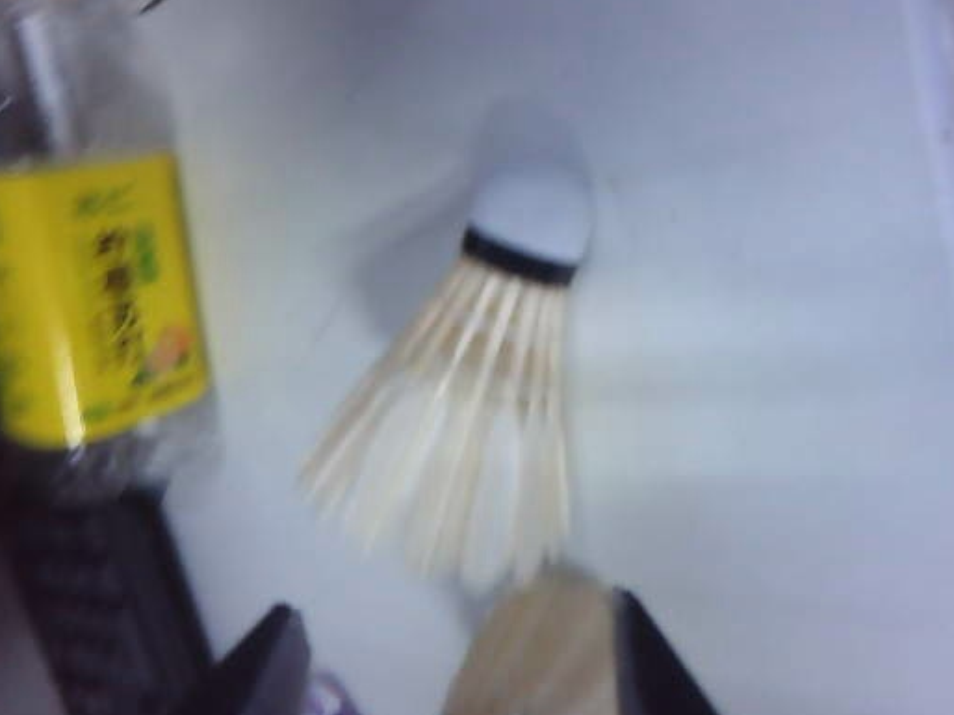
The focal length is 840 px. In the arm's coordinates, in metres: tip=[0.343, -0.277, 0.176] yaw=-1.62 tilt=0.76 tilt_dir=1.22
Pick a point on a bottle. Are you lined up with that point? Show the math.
Bottle: at (64, 188)
Going straight down, the gripper lands at: (832, 376)
Offset right in the picture ≈ -0.208 m
Offset up in the picture ≈ 0.014 m
Picture right, in the arm's axes = (cos(yaw), sin(yaw)) = (cos(-1.62), sin(-1.62)) = (-0.049, -0.999)
Picture up, in the arm's axes = (-sin(yaw), cos(yaw)) = (0.999, -0.049)
Move = offset right · picture right + offset up · picture up = -0.208 · (-0.049, -0.999) + 0.014 · (0.999, -0.049) = (0.024, 0.207) m
Goal = tip + move = (0.343, -0.277) + (0.024, 0.207) = (0.367, -0.070) m
Length of the move = √(0.024² + 0.207²) = 0.208 m
Lined up (within 0.02 m)? 0.208 ≥ 0.02, so no
